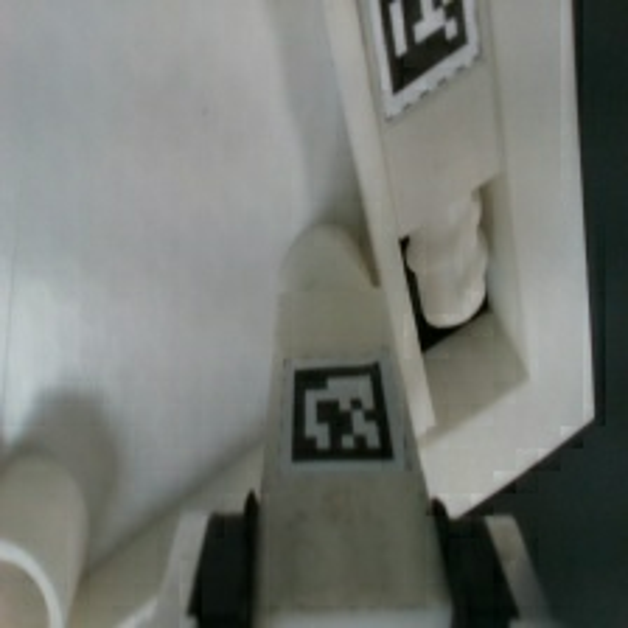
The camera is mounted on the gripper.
For the surface at x=517, y=500 versus the surface at x=399, y=88, closer to the camera is the surface at x=399, y=88.
The range from the camera to the surface at x=74, y=536 is 15.2 centimeters.
Relative to the camera, the surface at x=396, y=130 sits at a depth of 11.6 centimeters.
Measured point to point, the surface at x=402, y=203 and the surface at x=377, y=110 are 1.6 centimeters apart.
From where the picture was taken, the surface at x=377, y=110 is about 11.5 centimeters away.
Judging by eye, the surface at x=402, y=203 is 12.1 centimeters from the camera.
